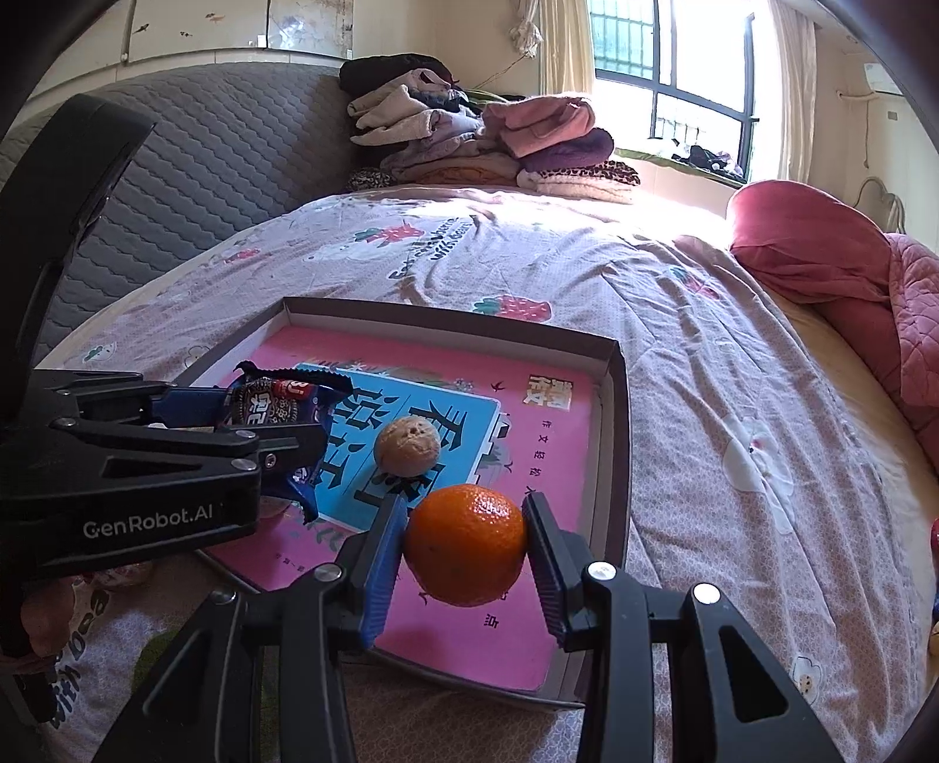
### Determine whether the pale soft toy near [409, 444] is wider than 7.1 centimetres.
No

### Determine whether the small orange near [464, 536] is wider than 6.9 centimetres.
No

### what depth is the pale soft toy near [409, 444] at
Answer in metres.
Roughly 0.171 metres from the viewpoint.

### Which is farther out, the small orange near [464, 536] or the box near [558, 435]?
The farther one is the box.

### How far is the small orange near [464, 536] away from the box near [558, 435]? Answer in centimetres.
Somewhere around 12.3 centimetres.

